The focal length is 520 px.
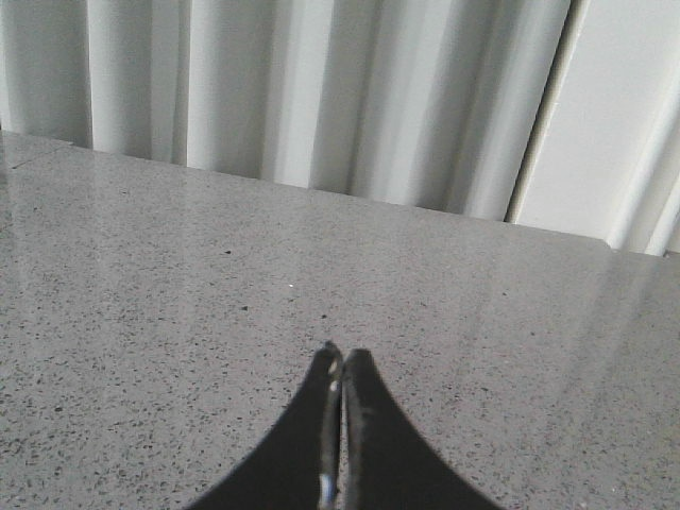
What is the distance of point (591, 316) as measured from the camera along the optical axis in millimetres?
460

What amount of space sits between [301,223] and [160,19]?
0.32 m

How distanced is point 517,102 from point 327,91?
0.22 m

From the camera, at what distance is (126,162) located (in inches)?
25.15

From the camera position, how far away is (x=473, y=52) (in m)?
0.60

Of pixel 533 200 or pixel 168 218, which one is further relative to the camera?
pixel 533 200

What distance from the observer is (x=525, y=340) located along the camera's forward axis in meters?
0.41

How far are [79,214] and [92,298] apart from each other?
6.04 inches

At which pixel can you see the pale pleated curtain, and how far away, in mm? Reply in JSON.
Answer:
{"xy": [320, 95], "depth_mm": 623}

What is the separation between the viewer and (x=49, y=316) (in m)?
0.35

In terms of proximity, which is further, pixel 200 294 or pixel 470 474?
pixel 200 294

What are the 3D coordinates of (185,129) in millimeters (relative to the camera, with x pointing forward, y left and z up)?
(665, 202, 146)

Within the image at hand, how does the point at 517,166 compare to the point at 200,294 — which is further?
the point at 517,166

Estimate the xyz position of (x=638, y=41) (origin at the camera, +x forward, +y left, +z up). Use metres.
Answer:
(0.551, -0.309, 0.212)

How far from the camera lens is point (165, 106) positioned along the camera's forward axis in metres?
0.68

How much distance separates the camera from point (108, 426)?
271 millimetres

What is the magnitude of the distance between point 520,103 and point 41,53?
0.59 meters

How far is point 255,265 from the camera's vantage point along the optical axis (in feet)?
1.49
